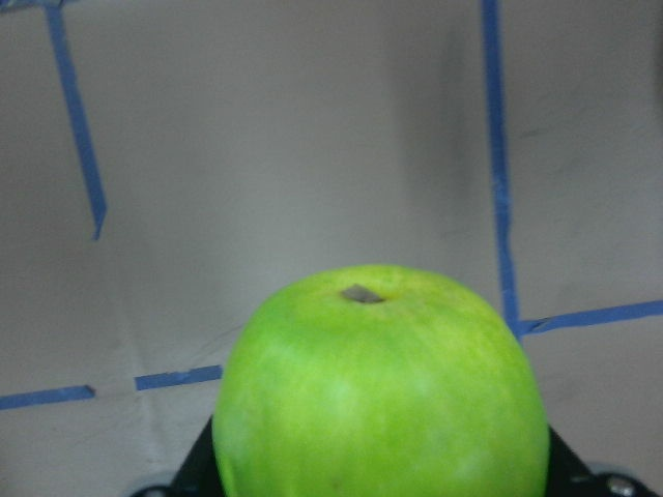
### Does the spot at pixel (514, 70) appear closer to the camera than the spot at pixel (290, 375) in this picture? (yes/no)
No

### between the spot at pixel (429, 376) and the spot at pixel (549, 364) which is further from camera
The spot at pixel (549, 364)

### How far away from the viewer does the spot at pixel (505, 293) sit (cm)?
About 30.2 centimetres

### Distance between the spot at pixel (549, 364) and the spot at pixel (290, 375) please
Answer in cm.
About 22.6 centimetres

